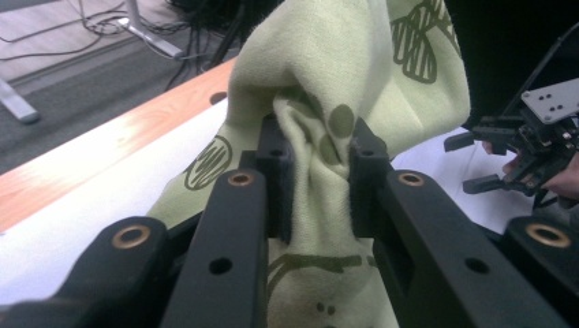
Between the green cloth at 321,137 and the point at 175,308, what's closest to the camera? That would be the point at 175,308.
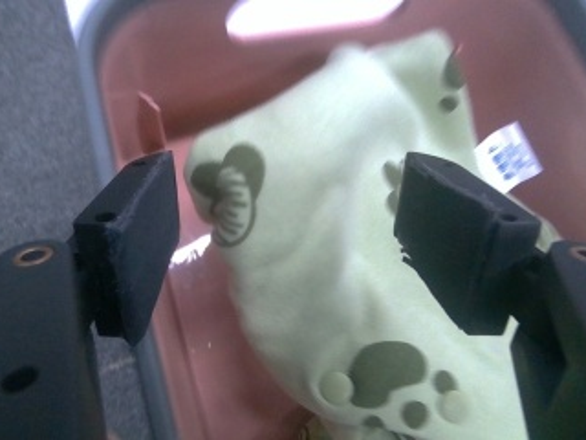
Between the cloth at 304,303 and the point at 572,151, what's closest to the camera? That would be the cloth at 304,303.
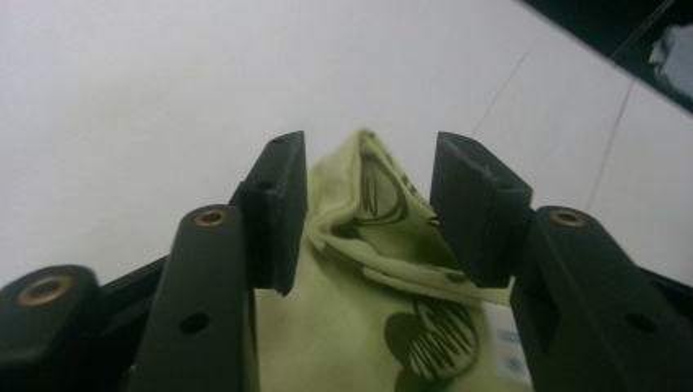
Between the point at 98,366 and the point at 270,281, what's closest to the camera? That would be the point at 98,366.
